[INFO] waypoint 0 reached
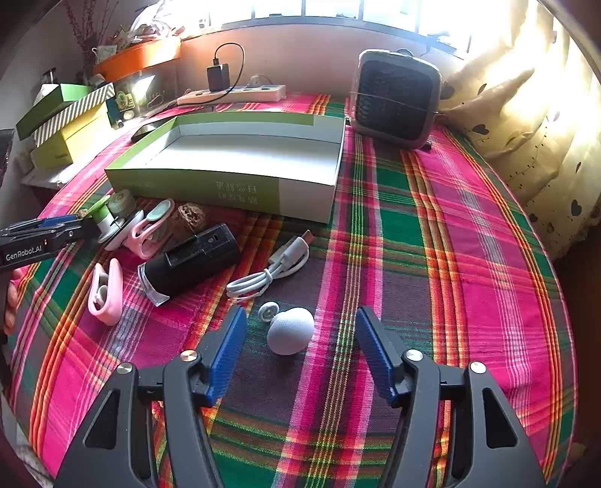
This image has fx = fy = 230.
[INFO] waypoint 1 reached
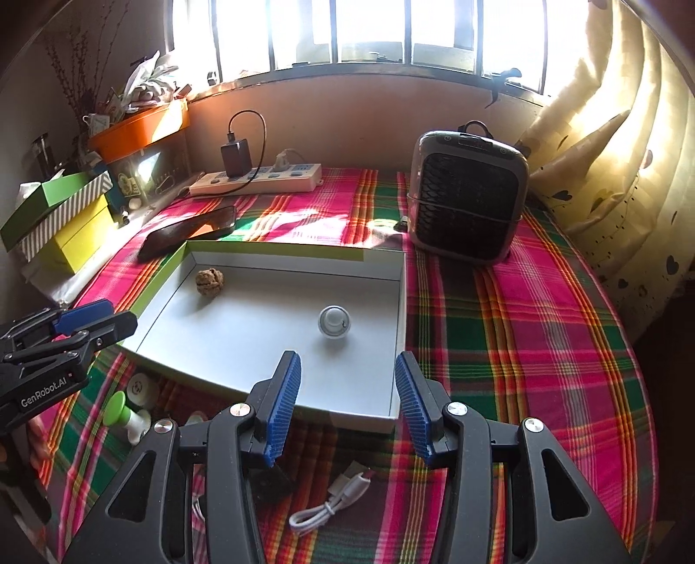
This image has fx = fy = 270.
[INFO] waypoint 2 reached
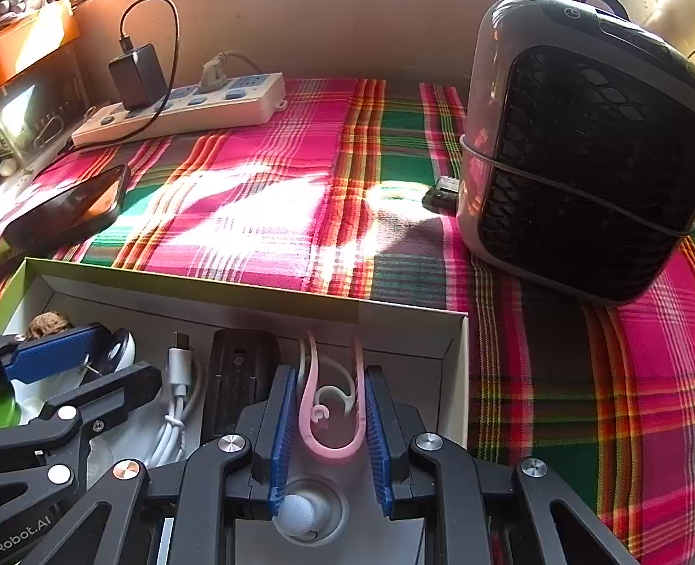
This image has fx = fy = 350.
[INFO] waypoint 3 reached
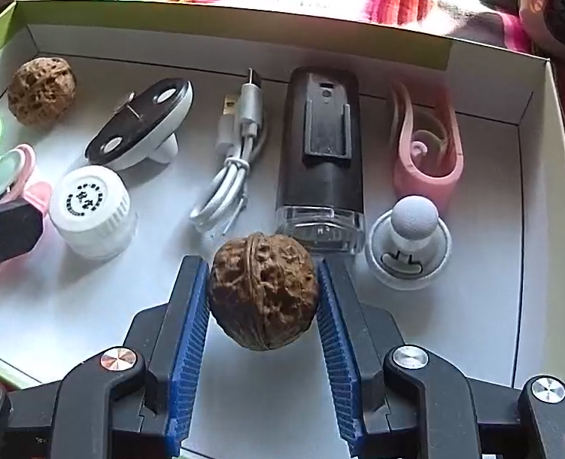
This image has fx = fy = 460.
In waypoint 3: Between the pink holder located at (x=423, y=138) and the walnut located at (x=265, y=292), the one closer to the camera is the walnut.
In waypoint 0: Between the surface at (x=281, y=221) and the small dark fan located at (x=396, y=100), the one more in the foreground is the surface at (x=281, y=221).
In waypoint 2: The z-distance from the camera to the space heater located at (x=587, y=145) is 3.8 inches.
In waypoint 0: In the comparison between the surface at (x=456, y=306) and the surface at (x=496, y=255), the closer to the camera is the surface at (x=456, y=306).
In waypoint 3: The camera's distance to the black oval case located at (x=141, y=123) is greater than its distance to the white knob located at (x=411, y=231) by 1.4 inches.
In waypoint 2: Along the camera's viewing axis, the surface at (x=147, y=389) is 4.7 inches out.
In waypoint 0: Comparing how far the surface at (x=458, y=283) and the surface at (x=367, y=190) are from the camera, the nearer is the surface at (x=458, y=283).
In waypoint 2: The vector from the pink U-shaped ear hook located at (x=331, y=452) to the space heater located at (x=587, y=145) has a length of 5.4 inches.
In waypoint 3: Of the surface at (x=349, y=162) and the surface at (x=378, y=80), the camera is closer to the surface at (x=349, y=162).
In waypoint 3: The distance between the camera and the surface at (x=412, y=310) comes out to 5.3 inches.
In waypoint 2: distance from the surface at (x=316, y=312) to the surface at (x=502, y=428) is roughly 3.5 inches
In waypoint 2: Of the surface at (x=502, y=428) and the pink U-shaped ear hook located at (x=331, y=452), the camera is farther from the surface at (x=502, y=428).
